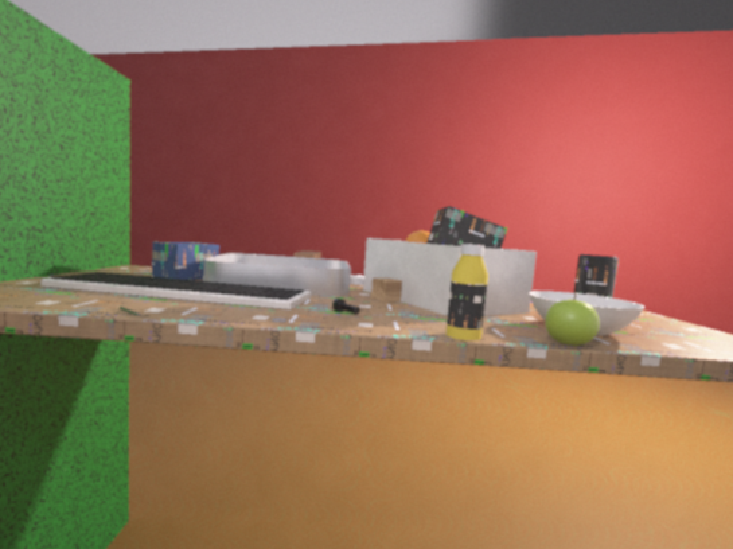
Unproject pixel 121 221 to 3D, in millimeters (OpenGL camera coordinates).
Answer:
(-630, 136, -1062)

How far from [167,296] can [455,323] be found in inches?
18.24

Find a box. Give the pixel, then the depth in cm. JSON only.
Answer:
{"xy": [180, 259], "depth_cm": 87.9}

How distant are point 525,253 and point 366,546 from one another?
945mm

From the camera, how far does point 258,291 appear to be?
71.3 cm

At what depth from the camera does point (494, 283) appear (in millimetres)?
739

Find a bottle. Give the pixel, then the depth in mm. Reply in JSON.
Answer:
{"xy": [467, 295], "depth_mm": 534}

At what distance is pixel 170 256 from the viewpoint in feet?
2.885

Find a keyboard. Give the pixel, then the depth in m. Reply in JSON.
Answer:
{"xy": [182, 289], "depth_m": 0.678}

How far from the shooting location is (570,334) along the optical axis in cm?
53.0

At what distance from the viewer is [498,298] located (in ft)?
2.458

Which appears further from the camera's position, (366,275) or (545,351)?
(366,275)

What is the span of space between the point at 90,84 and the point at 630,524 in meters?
1.972

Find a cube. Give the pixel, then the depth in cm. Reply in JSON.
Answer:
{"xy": [386, 289], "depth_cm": 79.6}

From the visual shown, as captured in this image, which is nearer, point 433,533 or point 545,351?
point 545,351

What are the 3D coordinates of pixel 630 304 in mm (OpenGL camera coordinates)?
(427, -50, -662)

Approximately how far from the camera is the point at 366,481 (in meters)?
1.460

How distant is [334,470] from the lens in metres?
1.512

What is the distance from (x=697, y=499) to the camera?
149.0 centimetres

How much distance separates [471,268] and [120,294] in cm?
56.7

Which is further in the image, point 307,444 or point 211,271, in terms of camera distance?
point 307,444
